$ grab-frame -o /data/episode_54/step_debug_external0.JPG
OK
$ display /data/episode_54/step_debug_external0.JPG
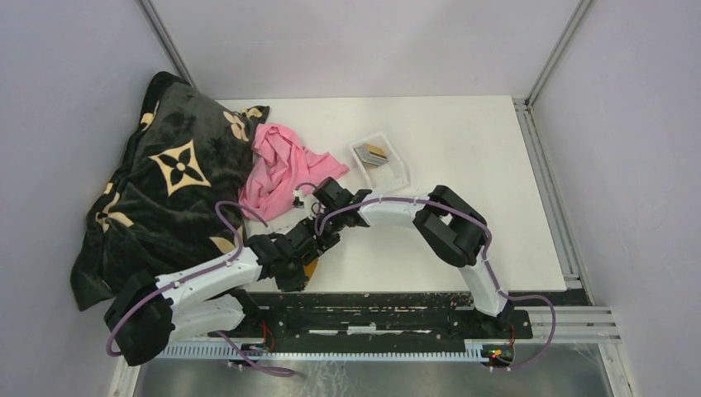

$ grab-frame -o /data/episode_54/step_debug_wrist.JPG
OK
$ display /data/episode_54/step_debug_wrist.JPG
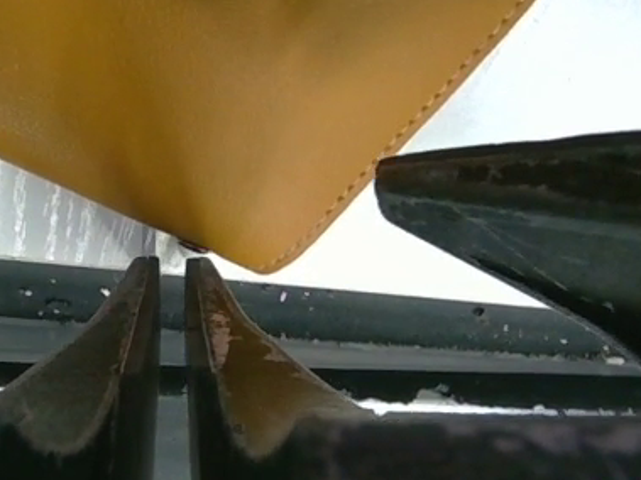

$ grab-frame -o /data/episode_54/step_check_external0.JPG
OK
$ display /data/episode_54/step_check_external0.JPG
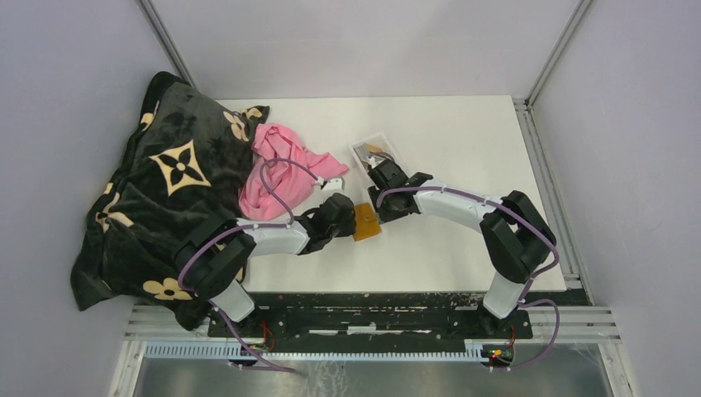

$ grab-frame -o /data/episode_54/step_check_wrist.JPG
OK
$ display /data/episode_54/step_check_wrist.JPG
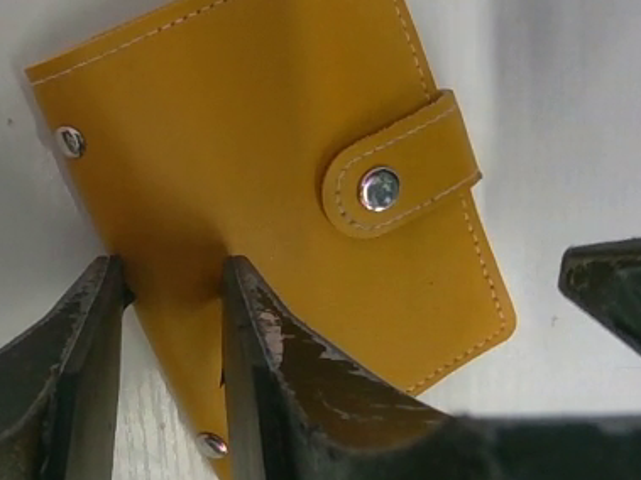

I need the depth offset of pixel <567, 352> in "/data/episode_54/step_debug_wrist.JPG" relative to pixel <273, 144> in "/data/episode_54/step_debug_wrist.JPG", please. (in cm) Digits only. 11.1
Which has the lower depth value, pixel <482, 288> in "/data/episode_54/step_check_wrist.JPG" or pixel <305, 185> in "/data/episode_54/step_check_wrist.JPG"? pixel <305, 185> in "/data/episode_54/step_check_wrist.JPG"
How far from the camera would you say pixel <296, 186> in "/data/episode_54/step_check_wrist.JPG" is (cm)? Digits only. 15.4
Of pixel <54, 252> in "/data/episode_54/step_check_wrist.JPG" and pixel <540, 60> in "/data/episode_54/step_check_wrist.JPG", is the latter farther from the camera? yes
